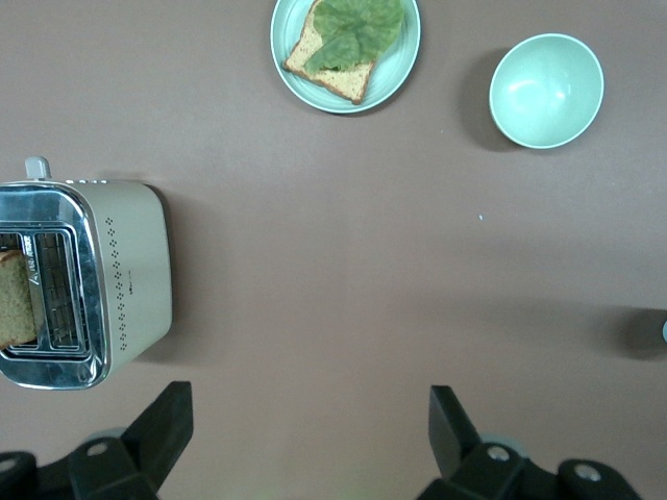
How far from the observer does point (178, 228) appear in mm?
625

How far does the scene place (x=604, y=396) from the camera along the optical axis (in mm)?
611

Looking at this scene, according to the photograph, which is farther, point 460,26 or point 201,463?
point 201,463

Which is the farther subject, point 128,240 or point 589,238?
point 589,238

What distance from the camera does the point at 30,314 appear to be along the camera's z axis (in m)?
0.479

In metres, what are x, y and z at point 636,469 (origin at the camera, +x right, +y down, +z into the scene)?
(0.467, 0.335, 0.627)

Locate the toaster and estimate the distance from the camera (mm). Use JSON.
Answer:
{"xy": [89, 282], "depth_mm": 462}

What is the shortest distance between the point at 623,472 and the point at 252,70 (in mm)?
833

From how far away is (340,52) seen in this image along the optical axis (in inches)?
20.43

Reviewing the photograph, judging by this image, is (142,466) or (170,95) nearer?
(142,466)

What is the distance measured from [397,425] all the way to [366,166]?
1.356 feet

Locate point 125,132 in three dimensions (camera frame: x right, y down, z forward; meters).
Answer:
(-0.318, -0.184, 0.605)

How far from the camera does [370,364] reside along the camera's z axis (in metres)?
0.636

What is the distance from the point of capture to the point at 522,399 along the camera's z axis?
0.624 m

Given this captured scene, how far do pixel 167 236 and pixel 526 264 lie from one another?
0.543 meters

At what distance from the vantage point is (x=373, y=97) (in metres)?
0.553

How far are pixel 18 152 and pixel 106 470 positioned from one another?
0.723 meters

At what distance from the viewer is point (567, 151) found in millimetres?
554
